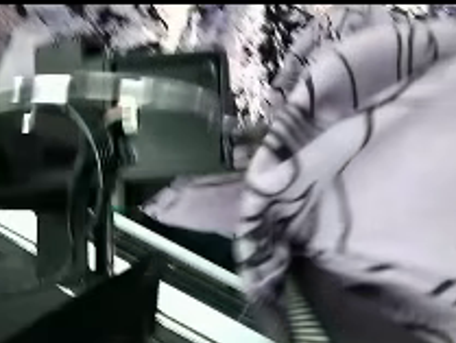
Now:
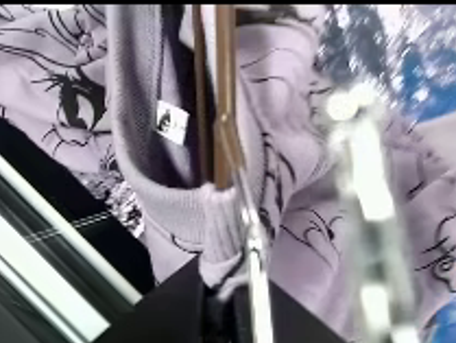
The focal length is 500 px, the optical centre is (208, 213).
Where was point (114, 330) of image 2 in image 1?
on the gripper
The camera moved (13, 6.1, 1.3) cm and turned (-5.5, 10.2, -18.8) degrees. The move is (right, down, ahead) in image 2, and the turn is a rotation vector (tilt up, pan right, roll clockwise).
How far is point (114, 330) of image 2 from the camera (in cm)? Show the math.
Same point in image 1: it moves with the camera, so can't triangulate
Depth by eye ~ 16.2 cm
